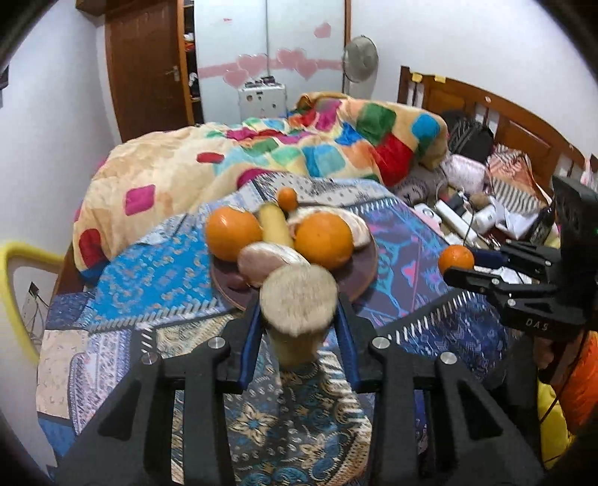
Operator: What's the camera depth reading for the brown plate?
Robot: 0.245 metres
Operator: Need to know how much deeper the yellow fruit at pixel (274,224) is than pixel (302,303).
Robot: 0.172 metres
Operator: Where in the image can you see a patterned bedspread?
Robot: (175,261)
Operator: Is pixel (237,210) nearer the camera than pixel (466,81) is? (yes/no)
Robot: Yes
